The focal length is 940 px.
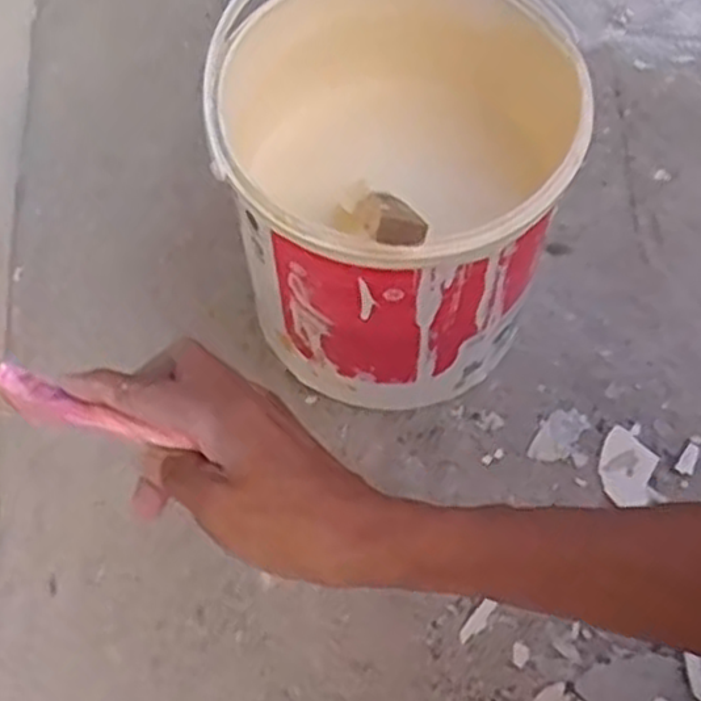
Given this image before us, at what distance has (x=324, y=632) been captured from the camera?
1.747 ft

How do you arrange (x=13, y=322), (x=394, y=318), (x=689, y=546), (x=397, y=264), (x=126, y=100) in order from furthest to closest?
(x=126, y=100) → (x=13, y=322) → (x=394, y=318) → (x=397, y=264) → (x=689, y=546)

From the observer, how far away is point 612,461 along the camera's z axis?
1.847ft

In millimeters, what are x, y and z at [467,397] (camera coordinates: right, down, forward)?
(73, 29, 579)

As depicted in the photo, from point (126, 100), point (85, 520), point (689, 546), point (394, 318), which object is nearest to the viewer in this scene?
point (689, 546)

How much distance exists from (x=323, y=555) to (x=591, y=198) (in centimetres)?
37.3

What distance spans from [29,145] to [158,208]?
107mm

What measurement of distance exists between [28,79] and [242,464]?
0.44 metres

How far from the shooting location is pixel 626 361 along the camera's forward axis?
0.59m

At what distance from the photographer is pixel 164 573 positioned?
0.54 m

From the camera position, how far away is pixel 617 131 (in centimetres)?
67.1

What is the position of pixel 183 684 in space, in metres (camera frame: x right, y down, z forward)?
(-0.093, 0.187, 0.513)

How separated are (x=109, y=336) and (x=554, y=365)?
0.940ft

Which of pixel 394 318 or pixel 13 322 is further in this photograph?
pixel 13 322

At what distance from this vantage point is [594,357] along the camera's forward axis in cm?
59.4

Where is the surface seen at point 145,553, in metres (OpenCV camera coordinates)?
(-0.122, 0.120, 0.547)

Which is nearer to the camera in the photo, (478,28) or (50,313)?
(478,28)

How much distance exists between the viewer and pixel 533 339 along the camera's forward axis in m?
0.60

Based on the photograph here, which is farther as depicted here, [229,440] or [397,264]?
[397,264]

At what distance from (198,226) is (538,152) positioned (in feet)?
0.79

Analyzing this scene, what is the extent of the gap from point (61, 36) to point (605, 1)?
1.383ft

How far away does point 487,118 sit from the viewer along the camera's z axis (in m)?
0.53

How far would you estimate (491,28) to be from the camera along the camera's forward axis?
0.50m
